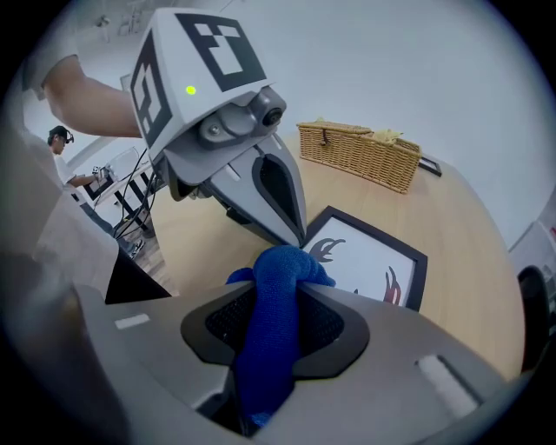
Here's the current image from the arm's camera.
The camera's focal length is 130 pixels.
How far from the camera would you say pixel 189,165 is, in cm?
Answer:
6.3
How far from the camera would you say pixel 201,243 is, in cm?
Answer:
17.6
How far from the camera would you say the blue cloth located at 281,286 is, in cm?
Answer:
8.8
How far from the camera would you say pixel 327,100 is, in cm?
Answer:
62.6
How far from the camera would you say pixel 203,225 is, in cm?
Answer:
20.4
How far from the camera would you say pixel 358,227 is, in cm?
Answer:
15.6
